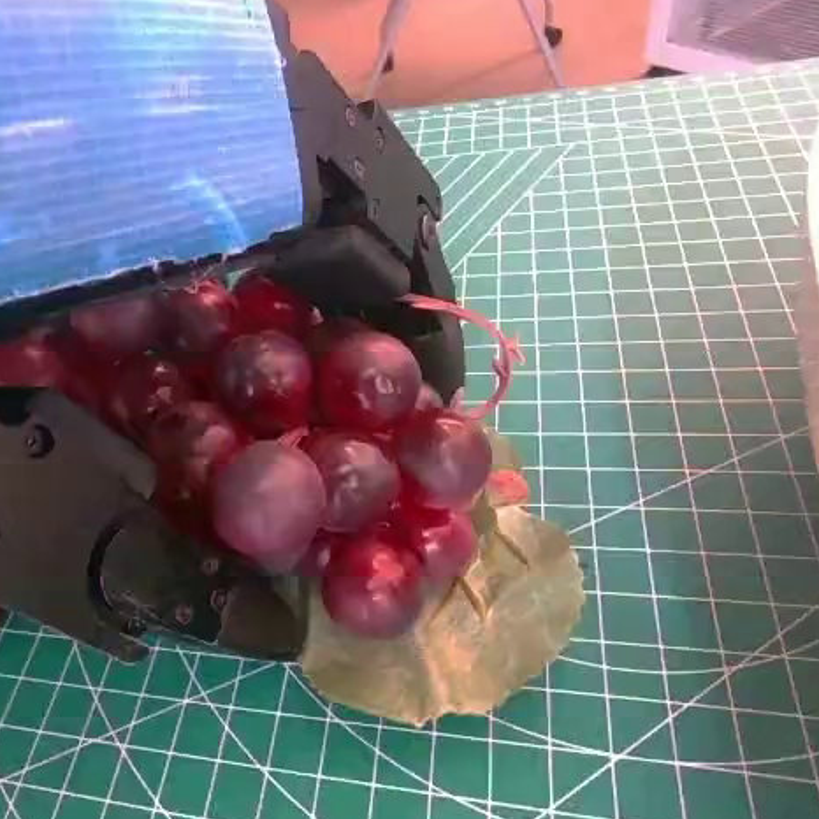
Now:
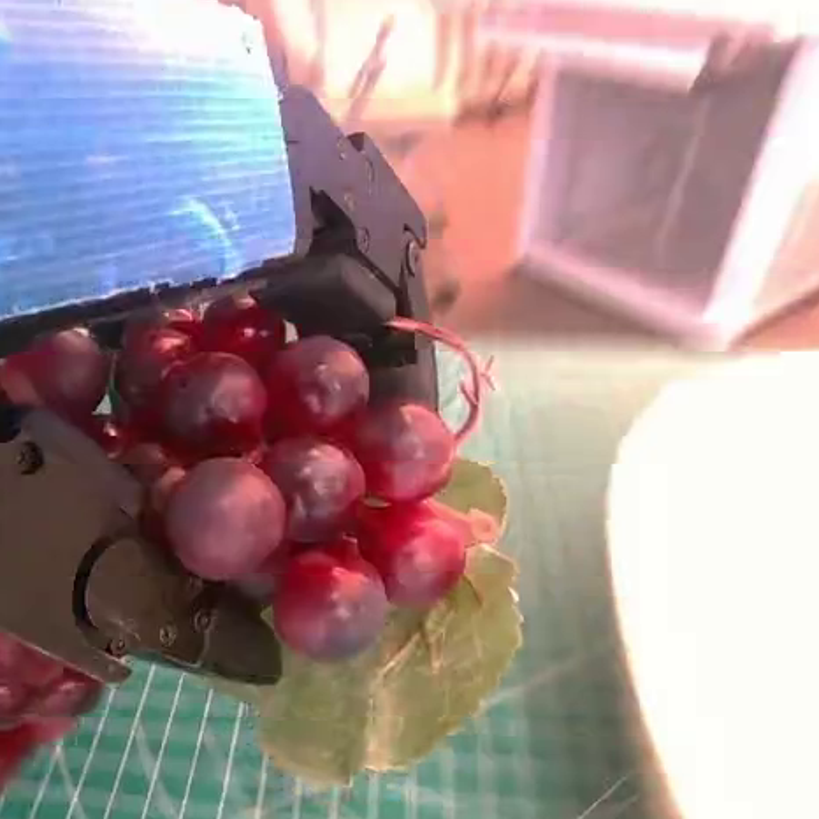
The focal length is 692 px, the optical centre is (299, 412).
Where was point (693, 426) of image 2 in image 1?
out of view
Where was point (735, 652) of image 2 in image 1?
out of view
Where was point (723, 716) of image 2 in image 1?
out of view
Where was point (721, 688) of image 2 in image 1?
out of view
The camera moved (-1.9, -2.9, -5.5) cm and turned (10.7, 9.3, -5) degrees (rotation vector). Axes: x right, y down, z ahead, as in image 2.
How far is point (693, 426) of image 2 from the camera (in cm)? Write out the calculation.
In image 1: out of view, so can't triangulate
Depth ≈ 21.8 cm
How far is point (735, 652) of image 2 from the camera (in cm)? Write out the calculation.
In image 1: out of view, so can't triangulate
Depth ≈ 19.7 cm
